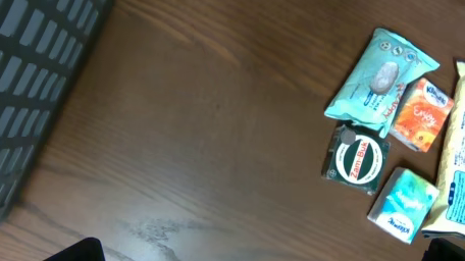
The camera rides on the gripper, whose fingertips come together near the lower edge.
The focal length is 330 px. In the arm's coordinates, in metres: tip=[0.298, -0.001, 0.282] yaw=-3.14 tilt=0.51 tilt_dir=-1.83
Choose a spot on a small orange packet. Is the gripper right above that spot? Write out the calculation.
Small orange packet: at (427, 105)
Spot straight below the gripper: (224, 178)
Offset right in the image: about 0.231 m
Offset up in the image: about 0.087 m
Image right, in the arm's axes = (cos(yaw), sin(yaw)) = (cos(-3.14), sin(-3.14)) = (-1.000, -0.002)
Image up, in the arm's axes = (-sin(yaw), cos(yaw)) = (0.002, -1.000)
Move = offset right * image right + offset up * image up = 0.231 * (-1.000, -0.002) + 0.087 * (0.002, -1.000) = (-0.231, -0.087) m
Goal = tip + move = (0.298, -0.001) + (-0.231, -0.087) = (0.067, -0.088) m
Length of the move = sqrt((-0.231)^2 + (-0.087)^2) = 0.247 m
Lined up (within 0.02 m)? 0.247 >= 0.02, so no
